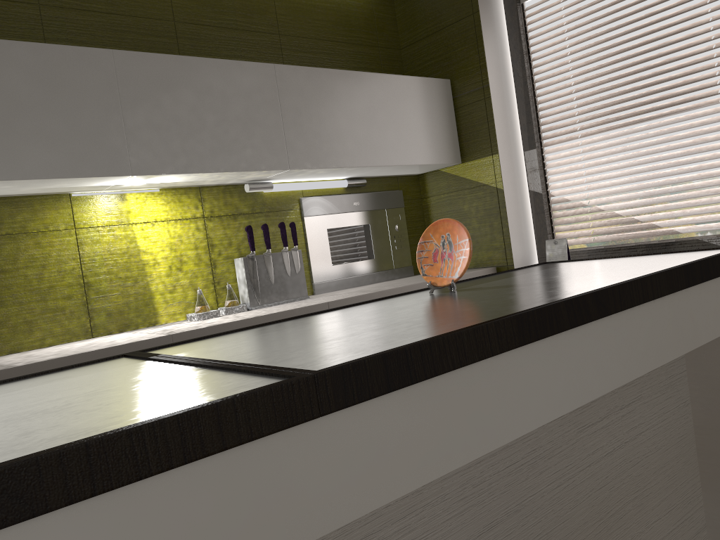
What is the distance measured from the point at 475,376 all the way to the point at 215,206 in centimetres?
196

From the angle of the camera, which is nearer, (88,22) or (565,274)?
(565,274)

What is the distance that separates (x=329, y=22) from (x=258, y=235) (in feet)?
3.89

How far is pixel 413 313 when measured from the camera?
1260mm

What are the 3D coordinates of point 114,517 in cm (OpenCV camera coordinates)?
(-24, 24, 60)

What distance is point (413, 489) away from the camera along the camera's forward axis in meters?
0.85

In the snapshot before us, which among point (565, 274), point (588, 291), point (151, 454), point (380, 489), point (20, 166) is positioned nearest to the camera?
point (151, 454)

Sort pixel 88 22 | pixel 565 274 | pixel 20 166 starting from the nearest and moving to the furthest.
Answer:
pixel 565 274 → pixel 20 166 → pixel 88 22

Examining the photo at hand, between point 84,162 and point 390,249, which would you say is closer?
point 84,162

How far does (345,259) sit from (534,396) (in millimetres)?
2104

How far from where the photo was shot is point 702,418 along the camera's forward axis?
183cm

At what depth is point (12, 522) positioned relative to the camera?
1.79ft

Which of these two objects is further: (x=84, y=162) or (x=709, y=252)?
(x=84, y=162)

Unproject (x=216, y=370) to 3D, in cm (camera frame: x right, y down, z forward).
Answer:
(-21, 15, 91)

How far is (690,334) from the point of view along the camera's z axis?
4.64 ft

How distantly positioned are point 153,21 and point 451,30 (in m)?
1.45

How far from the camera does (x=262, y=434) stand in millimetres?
707

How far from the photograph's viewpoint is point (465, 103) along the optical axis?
10.3 ft

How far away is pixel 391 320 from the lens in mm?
1208

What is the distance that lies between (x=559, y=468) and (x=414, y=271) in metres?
2.05

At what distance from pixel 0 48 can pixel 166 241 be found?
0.90 metres

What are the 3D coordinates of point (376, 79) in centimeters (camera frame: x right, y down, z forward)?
(8, -87, 286)

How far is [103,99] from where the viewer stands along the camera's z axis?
208 centimetres
